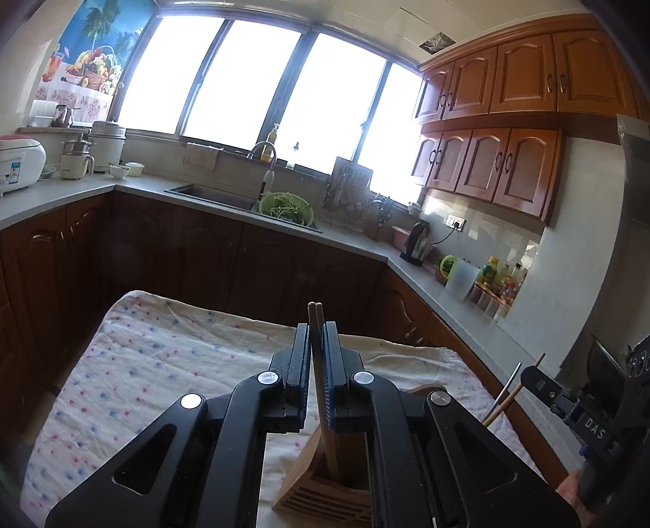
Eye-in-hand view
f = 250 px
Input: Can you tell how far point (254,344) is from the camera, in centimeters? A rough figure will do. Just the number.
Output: 41
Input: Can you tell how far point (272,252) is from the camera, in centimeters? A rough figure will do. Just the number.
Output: 114
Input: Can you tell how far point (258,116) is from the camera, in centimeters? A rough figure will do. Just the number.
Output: 154
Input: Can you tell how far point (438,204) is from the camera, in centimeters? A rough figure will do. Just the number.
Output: 172
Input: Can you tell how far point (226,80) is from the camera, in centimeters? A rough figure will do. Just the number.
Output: 139
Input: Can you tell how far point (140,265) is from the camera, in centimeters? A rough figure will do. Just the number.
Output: 106
